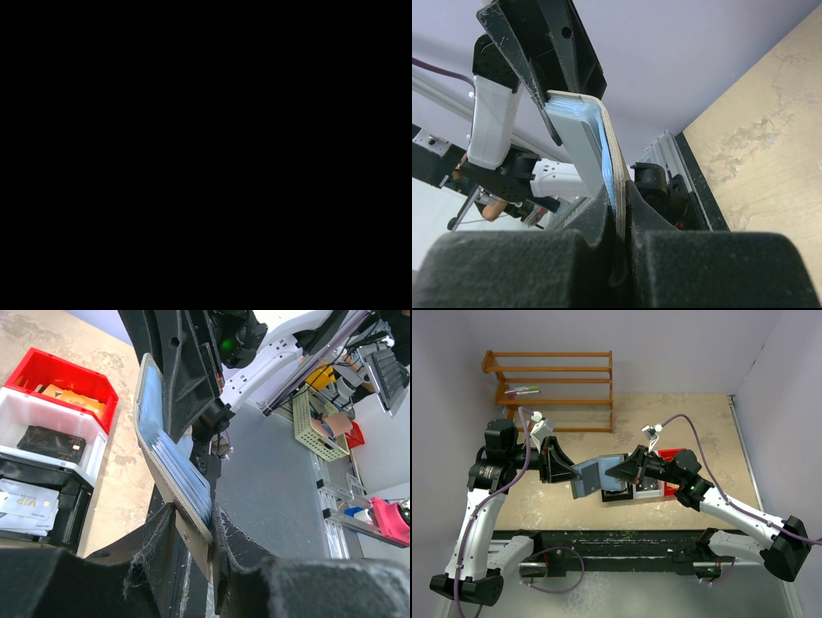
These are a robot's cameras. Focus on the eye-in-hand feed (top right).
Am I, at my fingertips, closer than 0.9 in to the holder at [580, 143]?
no
